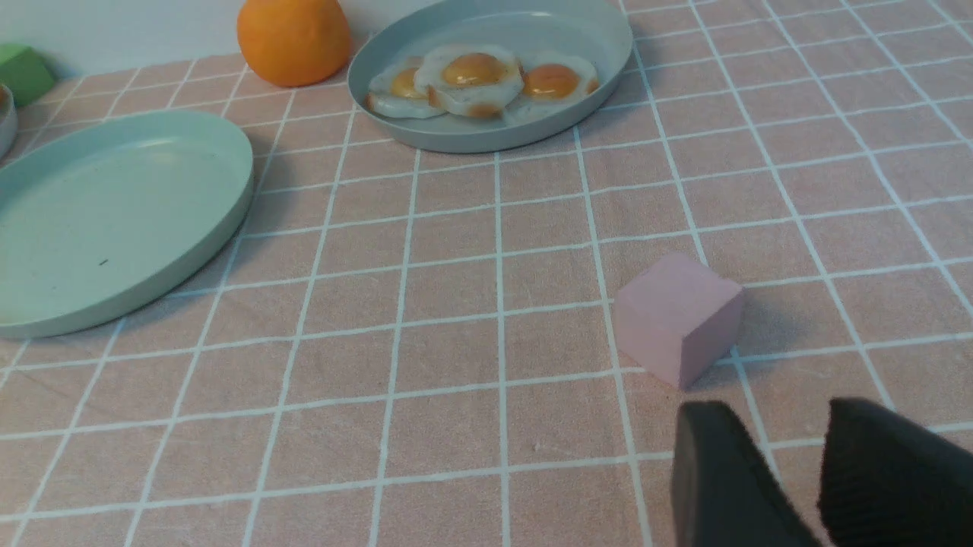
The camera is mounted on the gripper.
Does the fried egg seen at x=467, y=74 fail to be nearer the lens than the pink cube seen at x=677, y=310?
=> Yes
If a text caption were centered exactly between the fried egg seen at x=467, y=74 and the pink cube seen at x=677, y=310, on which side of the caption would the pink cube seen at x=677, y=310 be: right or left?
=> Right
Would a coin placed midway between the fried egg seen at x=467, y=74 and the pink cube seen at x=677, y=310 be on the left of the pink cube seen at x=677, y=310 in the photo?
=> Yes
When rendering a z-buffer whose values increase with distance from the camera, which has the smaller value, the fried egg seen at x=467, y=74 or the pink cube seen at x=677, y=310?
=> The pink cube
